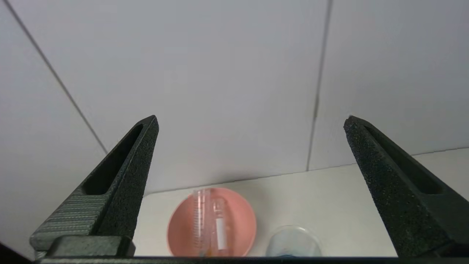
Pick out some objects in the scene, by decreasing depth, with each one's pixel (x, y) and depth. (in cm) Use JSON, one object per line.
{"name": "clear plastic tube", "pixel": [203, 218], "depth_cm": 45.4}
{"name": "pink plate", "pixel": [240, 220], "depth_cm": 44.4}
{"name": "clear tube with white label", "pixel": [219, 244], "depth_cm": 40.2}
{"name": "clear glass cup", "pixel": [290, 241], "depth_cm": 37.4}

